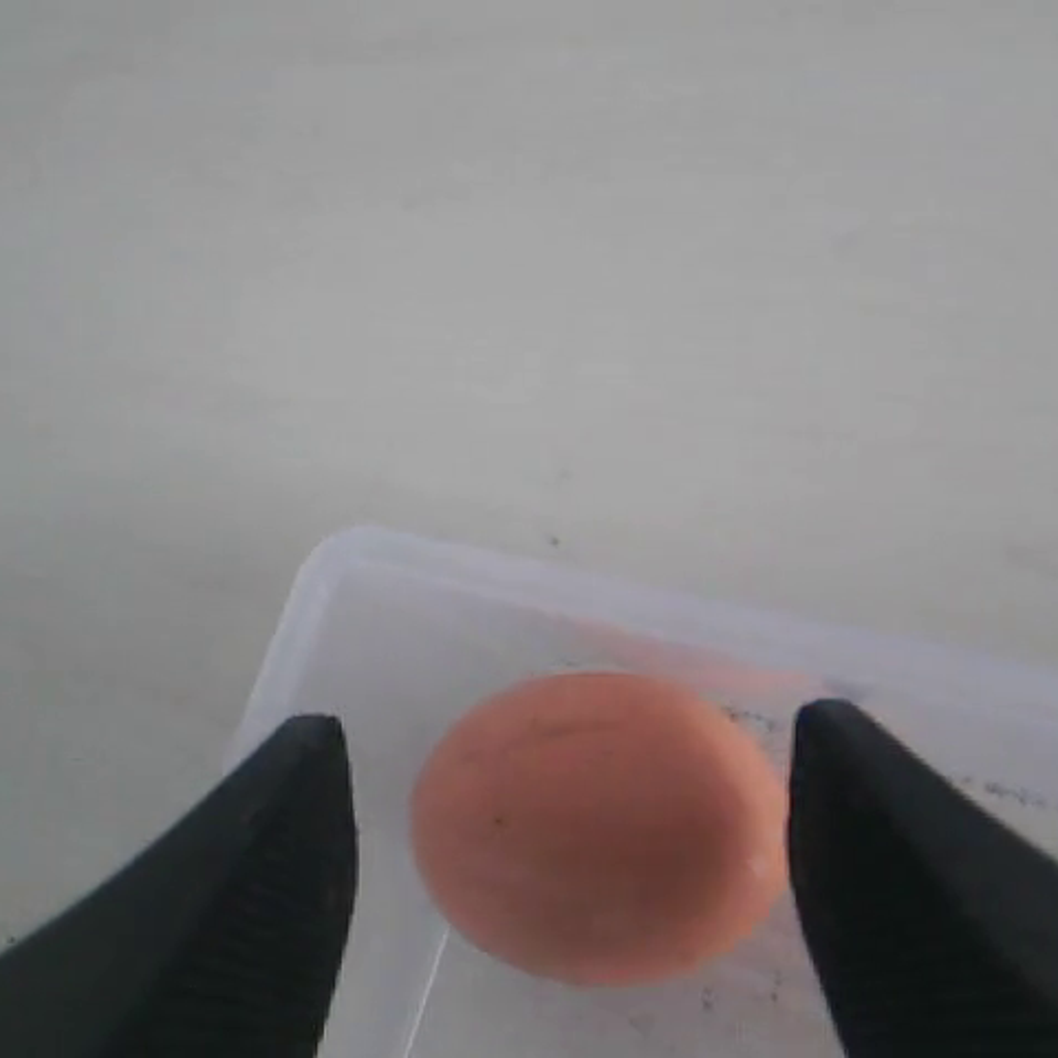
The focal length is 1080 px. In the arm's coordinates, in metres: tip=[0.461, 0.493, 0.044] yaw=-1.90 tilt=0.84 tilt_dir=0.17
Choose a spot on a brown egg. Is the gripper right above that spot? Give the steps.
Brown egg: at (598, 821)
Going straight down, the gripper lands at: (652, 807)
Gap right in the image ≈ -0.007 m
Gap up in the image ≈ -0.001 m
Image right, in the arm's axes = (cos(yaw), sin(yaw)) = (cos(-1.90), sin(-1.90)) = (-0.323, -0.946)
Image up, in the arm's axes = (-sin(yaw), cos(yaw)) = (0.946, -0.323)
Move = gap right × image right + gap up × image up = -0.007 × (-0.323, -0.946) + (-0.001) × (0.946, -0.323) = (0.001, 0.007) m
New position = tip + move = (0.461, 0.493) + (0.001, 0.007) = (0.462, 0.500) m
Distance to move = √(0.001² + 0.007²) = 0.007 m
Lined up (within 0.02 m)? 0.007 < 0.02, so yes
